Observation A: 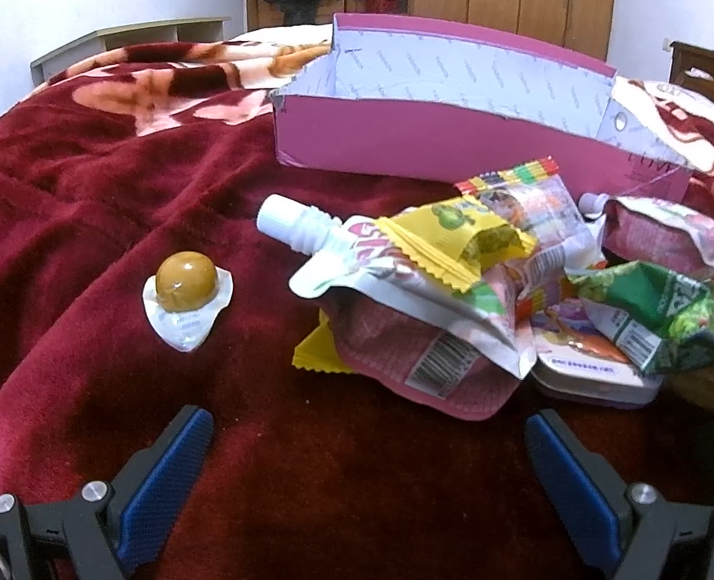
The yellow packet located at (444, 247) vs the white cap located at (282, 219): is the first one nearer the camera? Yep.
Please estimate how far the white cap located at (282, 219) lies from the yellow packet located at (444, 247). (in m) 0.059 m.
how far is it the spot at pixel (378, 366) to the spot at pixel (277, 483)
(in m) 0.045 m.
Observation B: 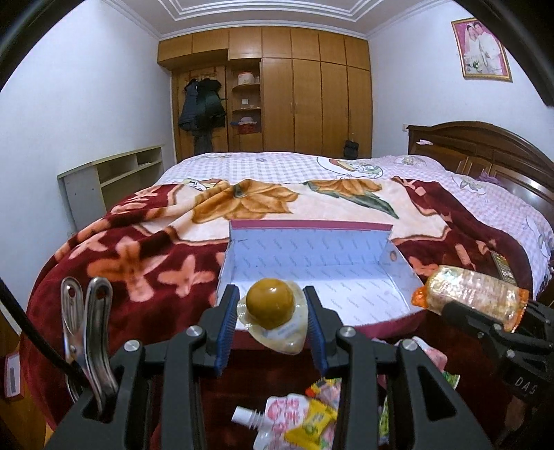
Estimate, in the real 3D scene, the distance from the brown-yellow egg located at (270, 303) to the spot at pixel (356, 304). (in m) 0.235 m.
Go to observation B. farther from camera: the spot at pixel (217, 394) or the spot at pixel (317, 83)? The spot at pixel (317, 83).
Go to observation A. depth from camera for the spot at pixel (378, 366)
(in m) 0.109 m.
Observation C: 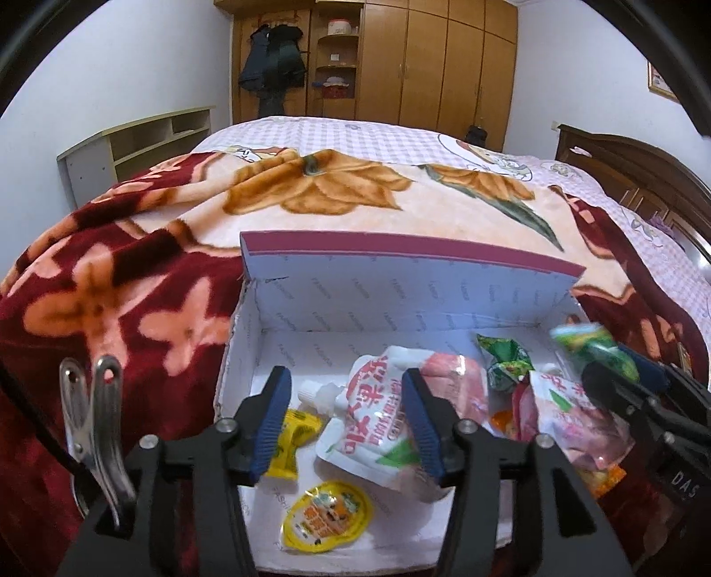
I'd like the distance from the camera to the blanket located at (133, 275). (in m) 0.218 m.
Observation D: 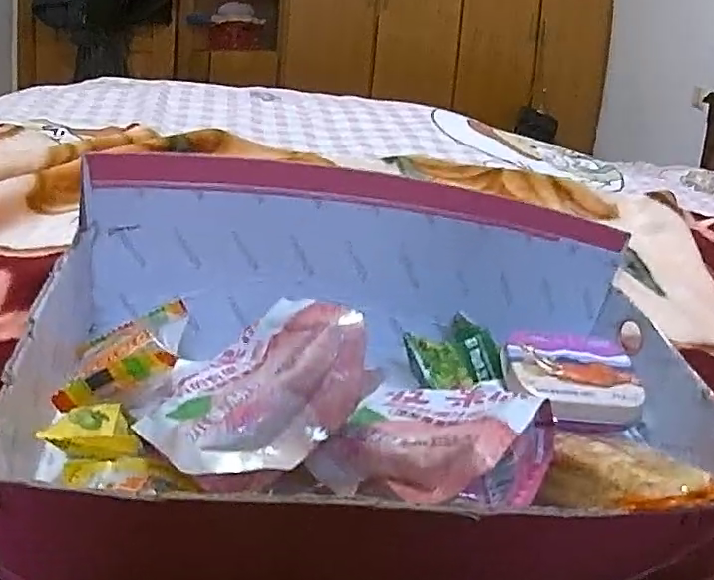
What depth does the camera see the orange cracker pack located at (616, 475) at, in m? 0.178 m.
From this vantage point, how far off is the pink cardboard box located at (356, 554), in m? 0.148 m.
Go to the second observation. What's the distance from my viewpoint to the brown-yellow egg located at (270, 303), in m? 0.099 m.
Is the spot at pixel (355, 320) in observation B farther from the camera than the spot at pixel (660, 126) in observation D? Nope.
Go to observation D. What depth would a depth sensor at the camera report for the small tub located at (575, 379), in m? 0.228 m.
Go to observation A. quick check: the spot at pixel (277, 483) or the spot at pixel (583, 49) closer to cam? The spot at pixel (277, 483).
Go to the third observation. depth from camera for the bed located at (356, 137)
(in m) 0.688 m.
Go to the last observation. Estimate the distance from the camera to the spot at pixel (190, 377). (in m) 0.190 m.
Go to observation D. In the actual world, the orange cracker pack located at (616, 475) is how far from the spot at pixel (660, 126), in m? 2.742 m.
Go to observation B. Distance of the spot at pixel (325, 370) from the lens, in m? 0.064 m.
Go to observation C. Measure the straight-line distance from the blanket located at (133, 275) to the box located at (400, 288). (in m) 0.258 m.
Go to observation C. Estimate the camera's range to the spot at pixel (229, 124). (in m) 2.494 m.
